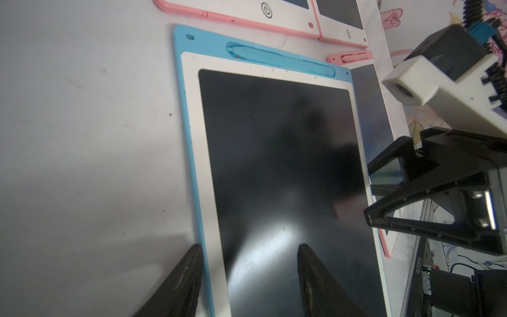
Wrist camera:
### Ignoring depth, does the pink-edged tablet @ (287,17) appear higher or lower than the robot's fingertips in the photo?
Higher

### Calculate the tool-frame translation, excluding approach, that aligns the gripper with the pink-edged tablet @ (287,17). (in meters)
0.036 m to the right, 0.122 m up

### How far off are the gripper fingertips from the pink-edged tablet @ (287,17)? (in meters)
Around 0.197 m

